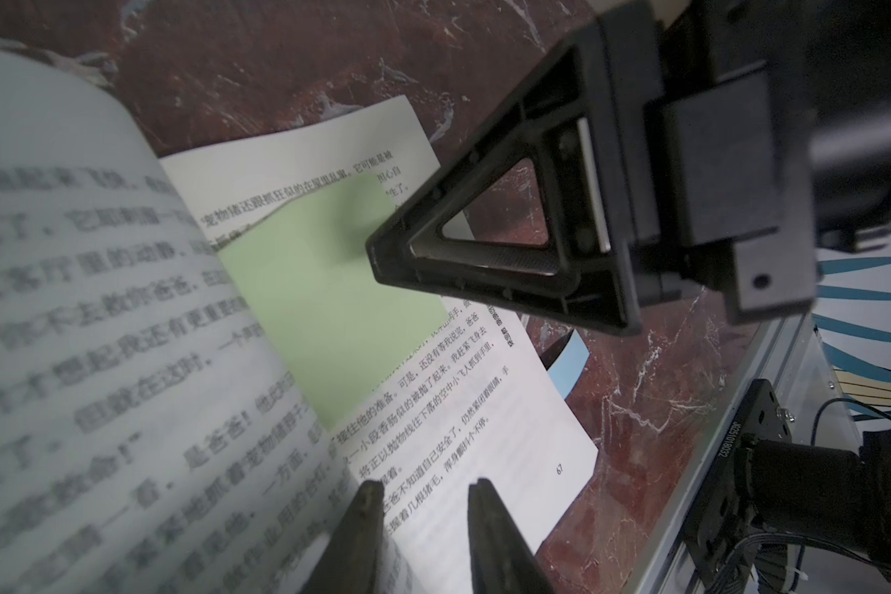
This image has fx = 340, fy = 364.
<question>For an observer way out past the pale green sticky note and the printed page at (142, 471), facing the camera, which would be the background object, the pale green sticky note or the printed page?</question>
<answer>the printed page</answer>
<question>Counting everything to the gripper's right as seen by the camera, is the printed page one of the things counted?</question>
<answer>no</answer>
<question>In a swap of the pale green sticky note and the printed page, is the pale green sticky note's trip across the image toward the right or left?</question>
<answer>left</answer>
<question>In a depth map coloured red for near and blue for far, would the printed page be bluer than the pale green sticky note?</question>
<answer>no</answer>
